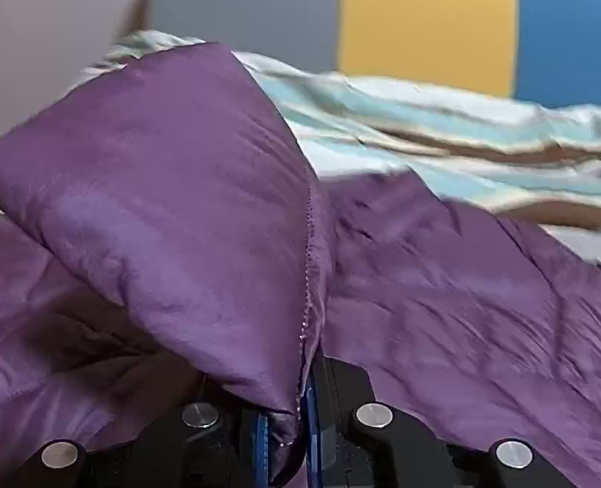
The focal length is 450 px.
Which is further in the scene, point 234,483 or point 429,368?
point 429,368

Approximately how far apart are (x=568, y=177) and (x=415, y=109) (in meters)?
0.304

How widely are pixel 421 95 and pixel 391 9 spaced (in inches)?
7.04

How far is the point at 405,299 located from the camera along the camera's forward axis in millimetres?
263

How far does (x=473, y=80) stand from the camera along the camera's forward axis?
0.828m

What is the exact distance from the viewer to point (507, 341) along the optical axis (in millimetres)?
235

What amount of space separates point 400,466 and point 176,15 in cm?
87.4

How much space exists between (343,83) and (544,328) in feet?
2.071

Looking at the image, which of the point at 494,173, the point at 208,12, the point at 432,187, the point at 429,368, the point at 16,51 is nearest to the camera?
the point at 429,368

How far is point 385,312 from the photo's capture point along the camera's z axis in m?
0.250

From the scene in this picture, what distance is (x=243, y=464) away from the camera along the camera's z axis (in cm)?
7.2

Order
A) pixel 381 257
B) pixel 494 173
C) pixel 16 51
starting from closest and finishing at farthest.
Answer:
pixel 381 257 → pixel 494 173 → pixel 16 51

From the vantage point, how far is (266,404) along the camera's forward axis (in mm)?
81

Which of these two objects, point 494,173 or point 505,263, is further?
point 494,173

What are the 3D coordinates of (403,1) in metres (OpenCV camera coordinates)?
(0.203, -0.464, 0.764)

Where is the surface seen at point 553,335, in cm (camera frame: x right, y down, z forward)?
(15.4, 5.8, 24.1)

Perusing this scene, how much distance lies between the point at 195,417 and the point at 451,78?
889mm

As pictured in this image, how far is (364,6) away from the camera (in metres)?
0.765

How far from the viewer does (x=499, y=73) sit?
0.826 meters

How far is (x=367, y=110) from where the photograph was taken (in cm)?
76.2

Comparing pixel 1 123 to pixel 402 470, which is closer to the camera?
pixel 402 470

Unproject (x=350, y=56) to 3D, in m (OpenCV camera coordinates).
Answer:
(0.096, -0.353, 0.801)

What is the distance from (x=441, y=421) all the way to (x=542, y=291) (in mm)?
146
